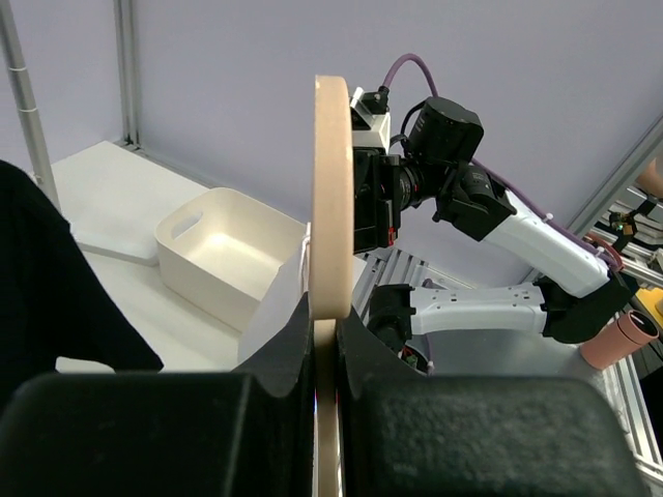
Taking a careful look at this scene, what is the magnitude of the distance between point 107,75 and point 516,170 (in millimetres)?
897

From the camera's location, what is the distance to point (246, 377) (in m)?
0.035

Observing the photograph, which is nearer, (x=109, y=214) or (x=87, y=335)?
(x=87, y=335)

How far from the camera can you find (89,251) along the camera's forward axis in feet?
2.349

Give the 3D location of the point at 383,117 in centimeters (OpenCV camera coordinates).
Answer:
(5.0, -13.4, 40.1)

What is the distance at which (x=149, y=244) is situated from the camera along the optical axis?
0.765 meters

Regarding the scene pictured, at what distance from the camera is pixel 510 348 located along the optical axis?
823mm

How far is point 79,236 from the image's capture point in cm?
71.5

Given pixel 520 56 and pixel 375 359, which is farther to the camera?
pixel 520 56

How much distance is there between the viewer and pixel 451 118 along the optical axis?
1.354 ft

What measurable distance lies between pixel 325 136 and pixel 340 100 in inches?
0.49

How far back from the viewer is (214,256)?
2.590 ft

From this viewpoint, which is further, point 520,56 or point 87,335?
point 520,56

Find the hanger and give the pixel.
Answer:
(333, 197)

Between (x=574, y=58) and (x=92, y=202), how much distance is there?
90.7 cm

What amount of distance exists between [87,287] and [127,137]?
824 mm

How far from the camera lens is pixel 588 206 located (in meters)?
0.736

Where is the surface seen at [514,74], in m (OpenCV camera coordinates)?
(0.303, -0.298, 0.669)
